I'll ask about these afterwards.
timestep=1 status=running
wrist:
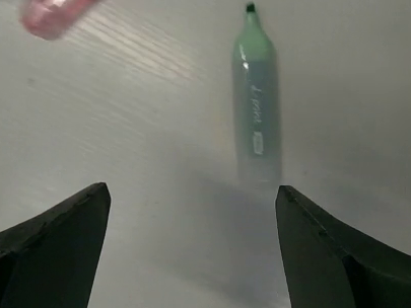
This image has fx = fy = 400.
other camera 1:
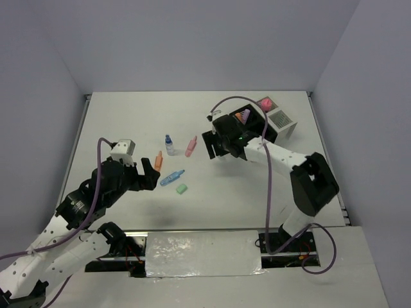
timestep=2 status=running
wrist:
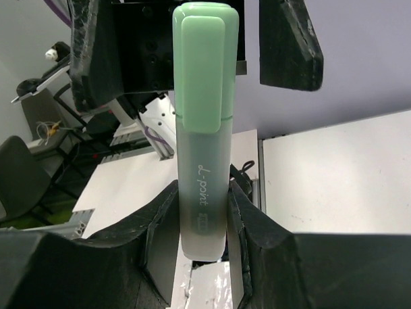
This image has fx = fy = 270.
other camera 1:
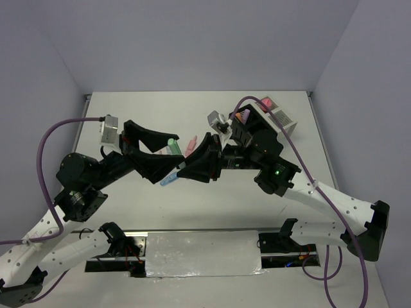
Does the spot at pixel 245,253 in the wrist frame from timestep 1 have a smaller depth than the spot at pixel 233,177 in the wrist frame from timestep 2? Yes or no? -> Yes.
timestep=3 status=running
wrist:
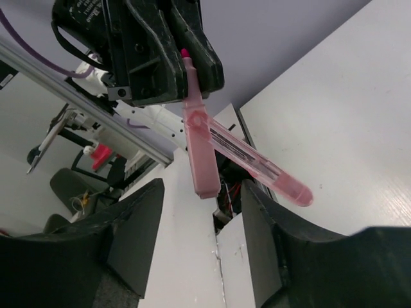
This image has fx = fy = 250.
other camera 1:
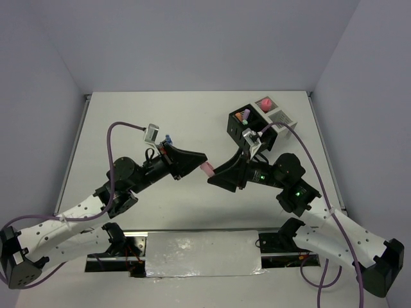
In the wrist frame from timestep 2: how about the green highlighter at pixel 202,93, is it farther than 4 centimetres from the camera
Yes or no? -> Yes.
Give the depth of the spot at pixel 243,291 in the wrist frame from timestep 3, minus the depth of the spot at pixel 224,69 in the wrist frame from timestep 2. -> 33.1 centimetres.
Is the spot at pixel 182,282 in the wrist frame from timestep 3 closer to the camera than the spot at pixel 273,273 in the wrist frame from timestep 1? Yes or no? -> No.
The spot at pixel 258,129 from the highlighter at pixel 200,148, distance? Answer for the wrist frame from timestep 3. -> 54.4 centimetres.
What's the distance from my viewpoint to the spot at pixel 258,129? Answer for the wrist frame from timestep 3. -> 65.4 centimetres.
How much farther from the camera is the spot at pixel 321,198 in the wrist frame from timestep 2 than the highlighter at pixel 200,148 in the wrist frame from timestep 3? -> 42.2 centimetres.
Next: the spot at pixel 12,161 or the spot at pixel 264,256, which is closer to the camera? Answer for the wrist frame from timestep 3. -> The spot at pixel 264,256.
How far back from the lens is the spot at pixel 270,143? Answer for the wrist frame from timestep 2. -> 73.2 centimetres.
